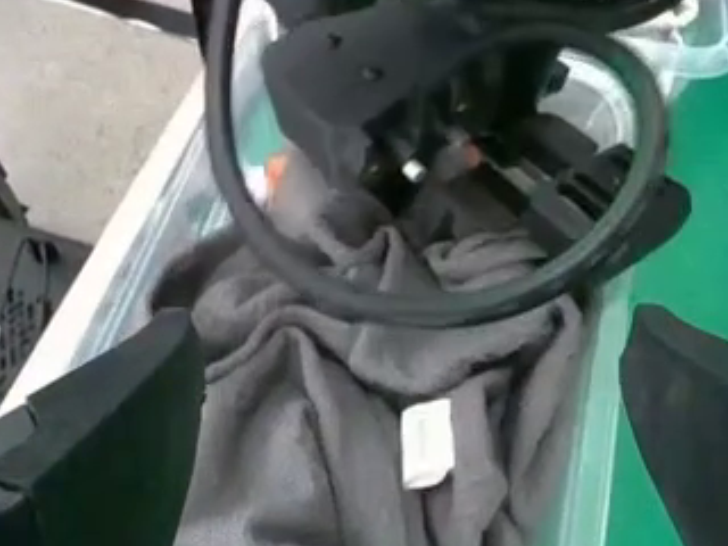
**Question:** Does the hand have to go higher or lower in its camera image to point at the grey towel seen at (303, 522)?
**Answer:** down

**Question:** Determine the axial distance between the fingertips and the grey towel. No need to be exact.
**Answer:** 10 centimetres

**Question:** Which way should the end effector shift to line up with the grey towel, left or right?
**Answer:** left

